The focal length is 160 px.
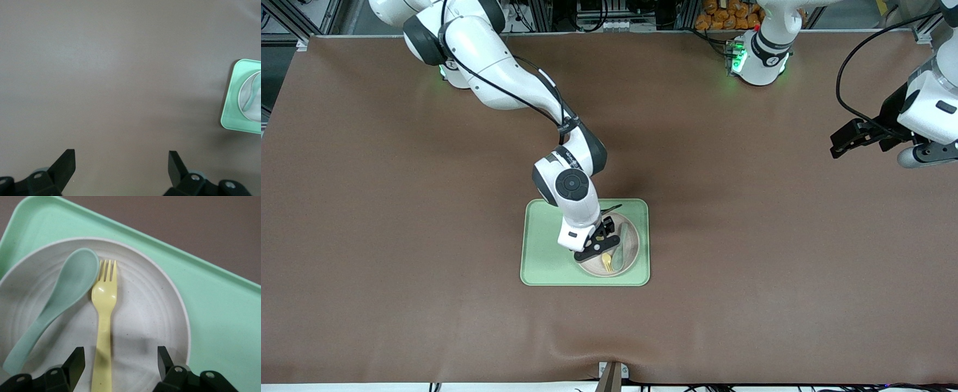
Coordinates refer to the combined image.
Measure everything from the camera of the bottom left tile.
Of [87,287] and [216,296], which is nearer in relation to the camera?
[87,287]

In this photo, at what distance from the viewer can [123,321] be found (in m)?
0.172

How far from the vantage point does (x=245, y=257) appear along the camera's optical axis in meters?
0.178

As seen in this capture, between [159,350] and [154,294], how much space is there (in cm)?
5.7

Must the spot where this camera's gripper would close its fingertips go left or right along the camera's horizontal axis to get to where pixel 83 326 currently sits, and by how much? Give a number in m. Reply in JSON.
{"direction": "left", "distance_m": 0.041}

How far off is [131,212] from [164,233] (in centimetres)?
4.4

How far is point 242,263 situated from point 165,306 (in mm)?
103

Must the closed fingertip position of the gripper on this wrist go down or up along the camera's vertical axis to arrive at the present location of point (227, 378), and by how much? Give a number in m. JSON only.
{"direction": "down", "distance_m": 0.033}

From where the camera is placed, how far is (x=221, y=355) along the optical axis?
174mm

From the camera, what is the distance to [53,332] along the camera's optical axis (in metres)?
0.169

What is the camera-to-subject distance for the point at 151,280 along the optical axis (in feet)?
0.540

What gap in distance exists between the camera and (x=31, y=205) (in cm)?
16.8

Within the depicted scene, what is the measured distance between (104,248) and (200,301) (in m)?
0.118

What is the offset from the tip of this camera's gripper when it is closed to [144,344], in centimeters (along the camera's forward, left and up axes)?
(0.8, -2.5, 0.5)

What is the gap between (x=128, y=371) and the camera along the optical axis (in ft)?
0.563

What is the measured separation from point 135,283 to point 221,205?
0.438 ft

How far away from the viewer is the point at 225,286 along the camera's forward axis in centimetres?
17.6

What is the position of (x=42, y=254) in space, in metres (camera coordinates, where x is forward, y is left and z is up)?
(0.147, 0.084, 0.038)

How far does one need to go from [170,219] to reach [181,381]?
6.39 inches

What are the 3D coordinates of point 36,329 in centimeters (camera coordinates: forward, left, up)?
(14.6, 8.9, -3.2)

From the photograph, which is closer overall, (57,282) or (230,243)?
(57,282)

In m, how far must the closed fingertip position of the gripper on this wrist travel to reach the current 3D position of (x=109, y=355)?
0.013

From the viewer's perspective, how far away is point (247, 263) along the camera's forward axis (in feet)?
0.584

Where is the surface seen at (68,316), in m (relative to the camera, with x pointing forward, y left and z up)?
(0.169, 0.067, -0.023)
